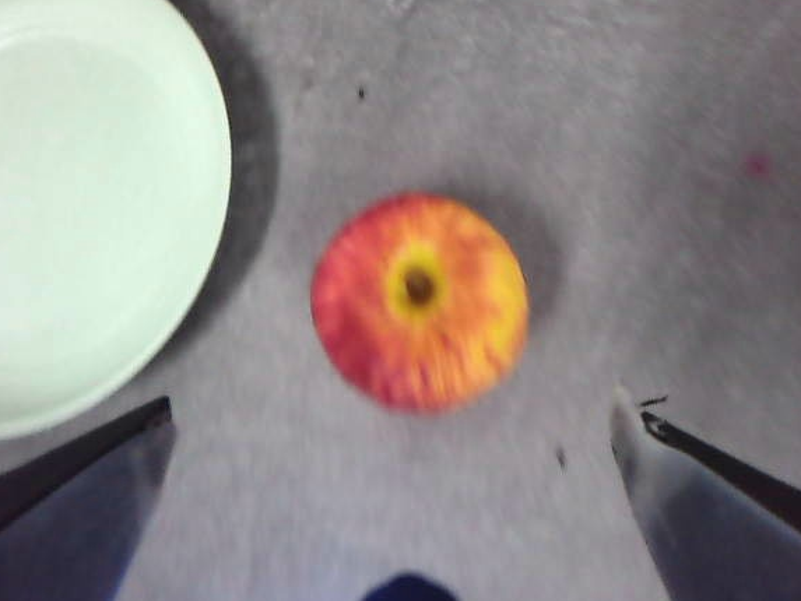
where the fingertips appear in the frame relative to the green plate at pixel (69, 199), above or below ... below
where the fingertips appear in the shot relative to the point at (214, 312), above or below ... below
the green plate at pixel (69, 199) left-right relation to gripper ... left
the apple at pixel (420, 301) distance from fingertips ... 6.4 centimetres
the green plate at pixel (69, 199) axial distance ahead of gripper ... 15.9 centimetres
